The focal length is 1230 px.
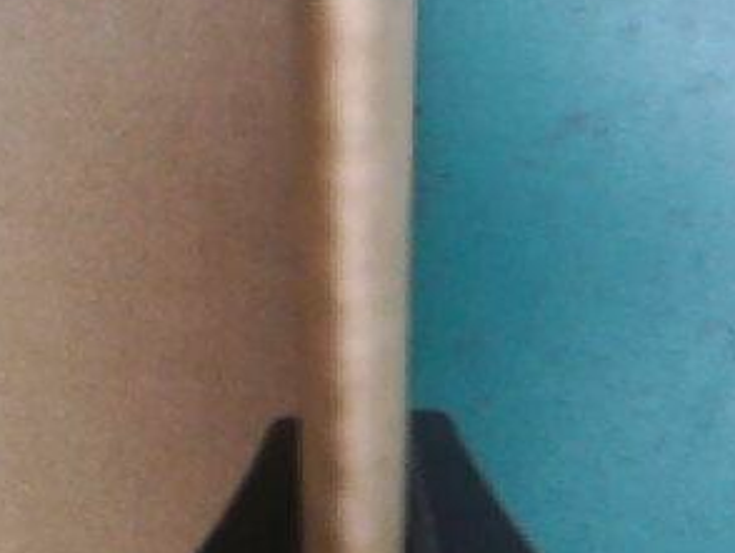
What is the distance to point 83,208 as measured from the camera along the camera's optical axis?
17.1cm

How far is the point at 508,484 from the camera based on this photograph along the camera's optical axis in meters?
0.188

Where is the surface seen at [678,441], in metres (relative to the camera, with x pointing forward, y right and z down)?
(0.184, 0.045, 0.024)

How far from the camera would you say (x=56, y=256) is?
0.569 feet

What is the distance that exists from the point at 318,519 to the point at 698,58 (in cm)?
9.8

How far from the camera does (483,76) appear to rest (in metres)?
0.171

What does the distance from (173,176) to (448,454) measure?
73 mm

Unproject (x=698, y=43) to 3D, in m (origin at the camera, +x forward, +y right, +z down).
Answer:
(0.168, 0.045, -0.032)

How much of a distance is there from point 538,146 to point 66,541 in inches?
3.55

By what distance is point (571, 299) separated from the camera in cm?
17.9

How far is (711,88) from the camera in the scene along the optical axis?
0.169m

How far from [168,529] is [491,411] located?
5.0 cm

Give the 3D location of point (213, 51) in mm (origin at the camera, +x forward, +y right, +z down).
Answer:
(164, -21, -30)

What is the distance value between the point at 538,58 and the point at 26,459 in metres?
0.094

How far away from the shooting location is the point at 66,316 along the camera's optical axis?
0.577 ft

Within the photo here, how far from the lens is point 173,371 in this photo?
177 millimetres

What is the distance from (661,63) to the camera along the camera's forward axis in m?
0.169

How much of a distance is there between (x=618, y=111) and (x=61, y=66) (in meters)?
0.077
